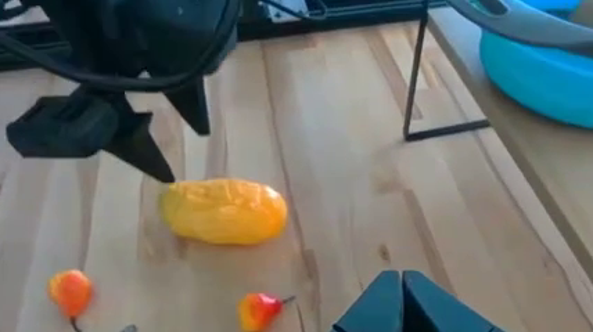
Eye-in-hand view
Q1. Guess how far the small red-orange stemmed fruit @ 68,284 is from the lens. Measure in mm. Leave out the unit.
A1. 353

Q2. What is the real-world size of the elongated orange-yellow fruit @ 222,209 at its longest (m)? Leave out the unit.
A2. 0.106

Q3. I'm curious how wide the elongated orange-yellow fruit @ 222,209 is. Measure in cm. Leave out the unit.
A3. 5.5

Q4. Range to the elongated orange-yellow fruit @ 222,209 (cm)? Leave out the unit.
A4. 37.2

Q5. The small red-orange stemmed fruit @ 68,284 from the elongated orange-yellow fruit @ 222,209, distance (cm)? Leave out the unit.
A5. 13.1

